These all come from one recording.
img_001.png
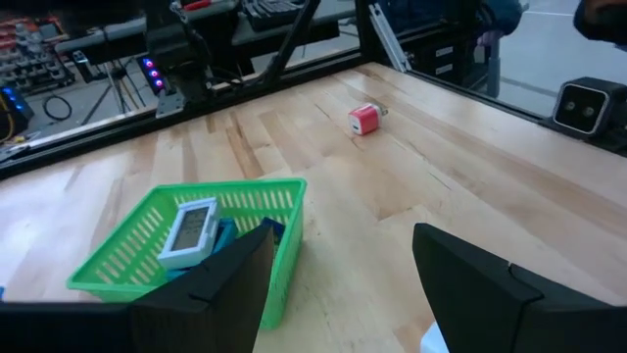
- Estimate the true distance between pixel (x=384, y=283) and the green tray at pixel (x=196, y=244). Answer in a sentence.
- Between pixel (x=384, y=283) and the green tray at pixel (x=196, y=244), the distance is 14.1 cm.
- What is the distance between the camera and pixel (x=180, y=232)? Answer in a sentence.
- The distance between the lens and pixel (x=180, y=232) is 24.9 cm.
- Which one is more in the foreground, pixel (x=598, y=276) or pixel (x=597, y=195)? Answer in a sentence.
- Of the two, pixel (x=598, y=276) and pixel (x=597, y=195), the one nearest the camera is pixel (x=598, y=276).
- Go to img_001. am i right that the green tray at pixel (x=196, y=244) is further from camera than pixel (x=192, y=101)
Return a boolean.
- false
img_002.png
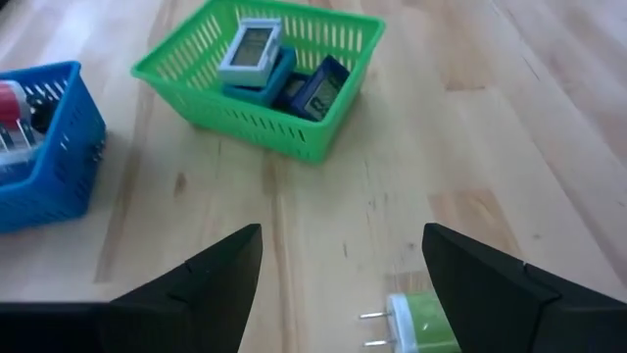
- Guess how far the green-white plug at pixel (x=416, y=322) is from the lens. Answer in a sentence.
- The green-white plug at pixel (x=416, y=322) has a depth from the camera of 14.1 cm.
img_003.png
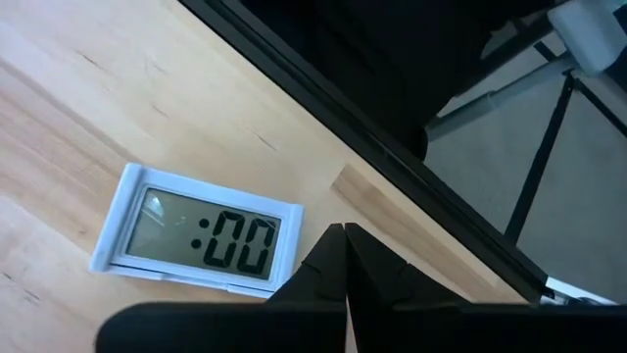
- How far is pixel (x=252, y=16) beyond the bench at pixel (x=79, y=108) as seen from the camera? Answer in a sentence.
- The extra depth of pixel (x=252, y=16) over the bench at pixel (x=79, y=108) is 2.7 cm.
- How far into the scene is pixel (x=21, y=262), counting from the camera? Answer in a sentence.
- From the lens, pixel (x=21, y=262) is about 9.7 cm away.
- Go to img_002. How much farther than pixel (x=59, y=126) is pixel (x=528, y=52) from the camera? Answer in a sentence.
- Behind pixel (x=59, y=126), at a greater camera distance, sits pixel (x=528, y=52), by 7.9 cm.
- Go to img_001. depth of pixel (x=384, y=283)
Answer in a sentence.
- Pixel (x=384, y=283) is at a depth of 22.9 cm.
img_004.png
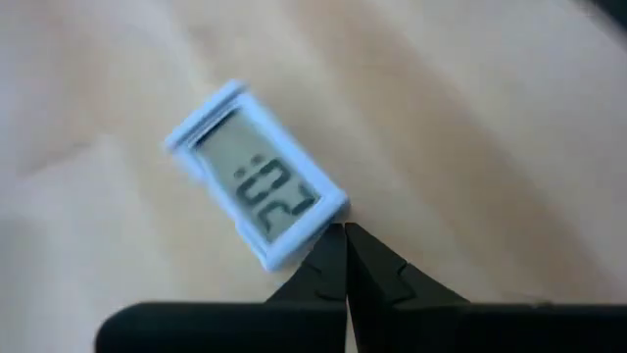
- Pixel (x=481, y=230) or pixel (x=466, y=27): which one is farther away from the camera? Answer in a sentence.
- When pixel (x=481, y=230) and pixel (x=466, y=27) are compared by camera distance, the farther is pixel (x=466, y=27).
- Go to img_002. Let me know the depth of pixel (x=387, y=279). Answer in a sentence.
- Relative to the camera, pixel (x=387, y=279) sits at a depth of 18.0 cm.
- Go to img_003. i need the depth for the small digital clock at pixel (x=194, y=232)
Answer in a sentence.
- The camera sees the small digital clock at pixel (x=194, y=232) at a depth of 10.3 cm.
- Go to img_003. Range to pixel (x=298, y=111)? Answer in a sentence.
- Seen from the camera, pixel (x=298, y=111) lies at a depth of 14.1 cm.
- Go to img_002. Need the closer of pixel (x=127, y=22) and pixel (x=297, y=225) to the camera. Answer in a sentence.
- Between pixel (x=127, y=22) and pixel (x=297, y=225), the one closer to the camera is pixel (x=297, y=225).
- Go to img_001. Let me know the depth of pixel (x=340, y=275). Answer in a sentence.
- Pixel (x=340, y=275) appears at a camera distance of 24.3 cm.
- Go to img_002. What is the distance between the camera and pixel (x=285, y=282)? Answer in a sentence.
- In camera coordinates, pixel (x=285, y=282) has a depth of 18.4 cm.
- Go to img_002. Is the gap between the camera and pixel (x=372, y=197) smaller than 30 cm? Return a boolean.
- true
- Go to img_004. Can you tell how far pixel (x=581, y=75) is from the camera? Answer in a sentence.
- The image puts pixel (x=581, y=75) at a depth of 11.5 cm.
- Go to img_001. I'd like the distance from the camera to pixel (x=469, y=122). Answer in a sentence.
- The range from the camera to pixel (x=469, y=122) is 38.9 cm.
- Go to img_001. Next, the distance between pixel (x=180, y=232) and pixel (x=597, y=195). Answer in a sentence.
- In the real scene, pixel (x=180, y=232) and pixel (x=597, y=195) are separated by 33.8 cm, point to point.
